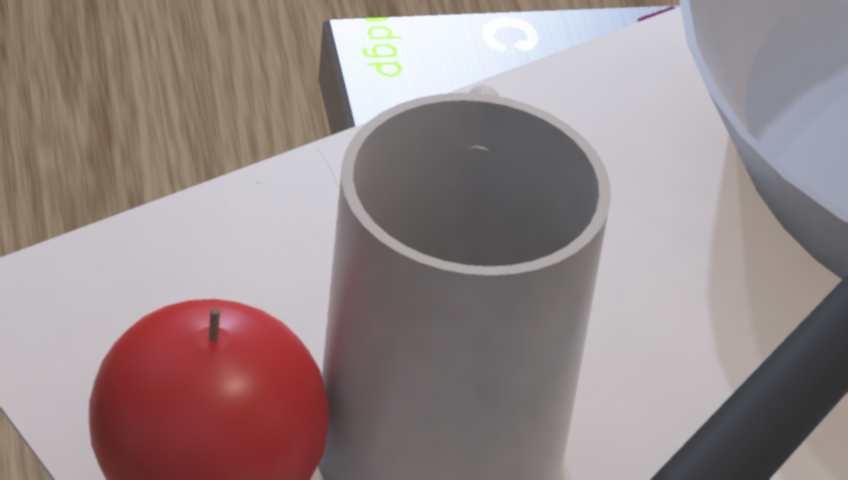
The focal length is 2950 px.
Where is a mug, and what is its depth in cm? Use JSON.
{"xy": [454, 330], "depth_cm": 73.4}
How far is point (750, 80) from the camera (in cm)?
93.8
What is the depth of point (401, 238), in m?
0.80
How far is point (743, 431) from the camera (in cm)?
74.0
